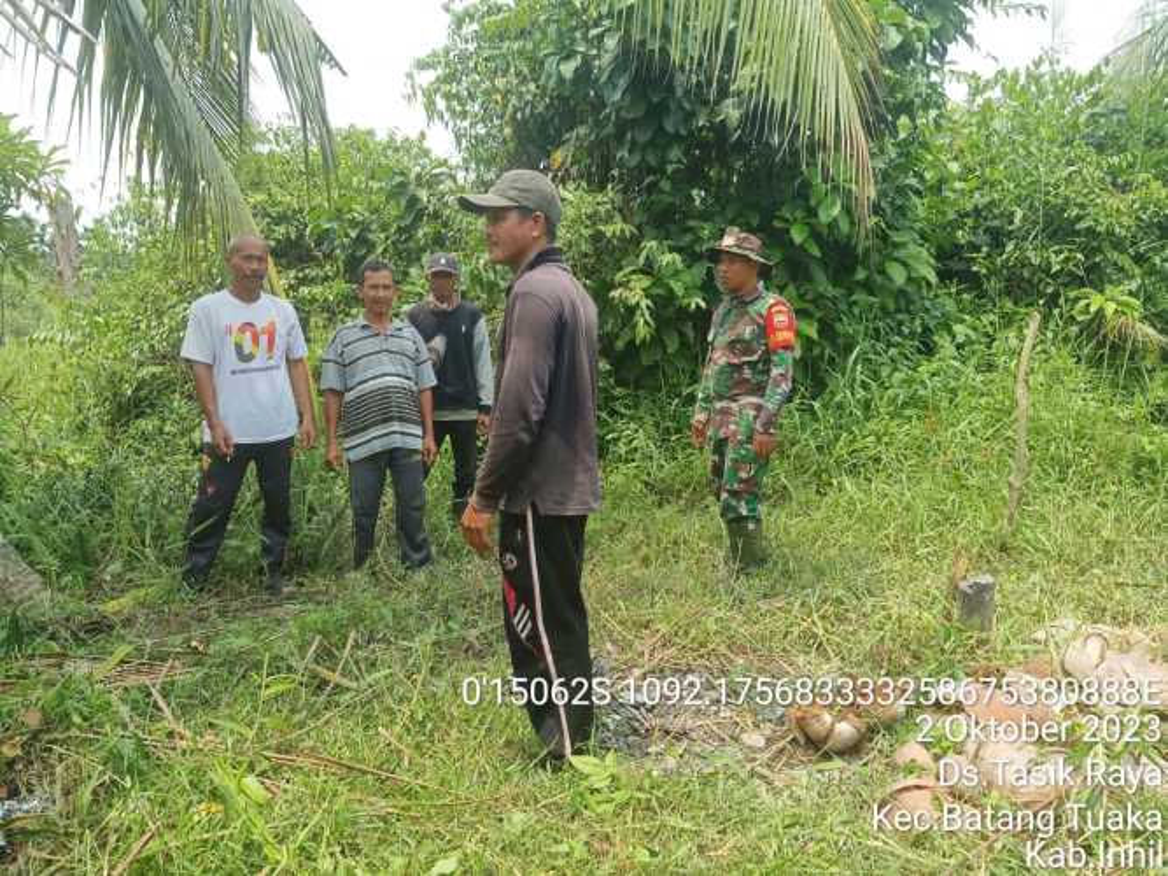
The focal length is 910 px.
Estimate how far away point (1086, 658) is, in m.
3.11
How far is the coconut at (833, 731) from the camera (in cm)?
292.0
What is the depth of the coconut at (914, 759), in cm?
278.1
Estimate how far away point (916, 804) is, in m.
2.53
